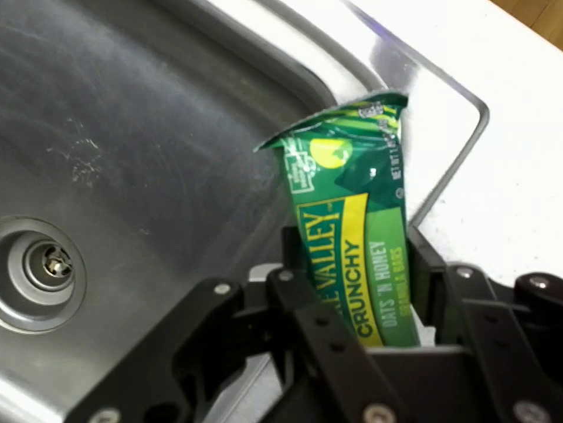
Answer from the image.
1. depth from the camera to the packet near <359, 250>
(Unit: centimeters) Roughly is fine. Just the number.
15
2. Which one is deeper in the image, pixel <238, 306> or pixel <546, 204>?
pixel <546, 204>
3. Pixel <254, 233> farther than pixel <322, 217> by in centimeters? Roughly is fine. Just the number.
23
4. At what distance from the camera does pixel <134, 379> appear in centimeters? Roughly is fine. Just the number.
9
